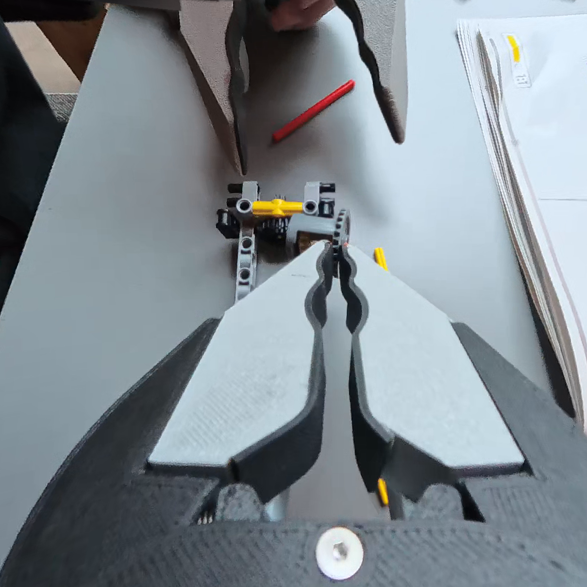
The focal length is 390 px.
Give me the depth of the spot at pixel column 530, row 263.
~7.2 inches.
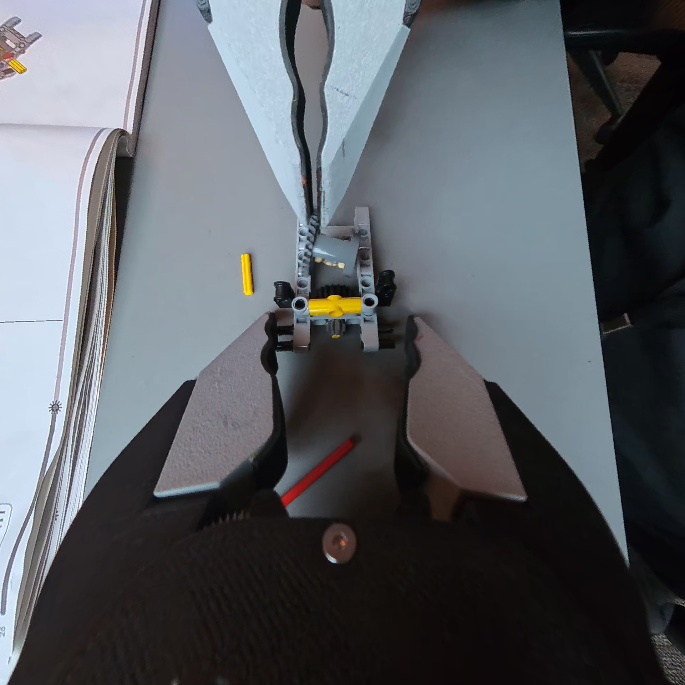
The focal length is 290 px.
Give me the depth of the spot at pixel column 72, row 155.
~6.0 inches.
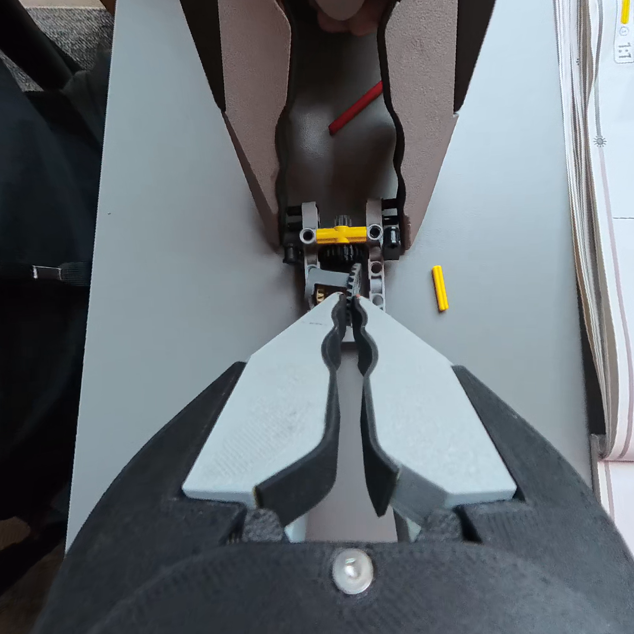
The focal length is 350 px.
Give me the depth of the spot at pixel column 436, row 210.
~7.2 inches.
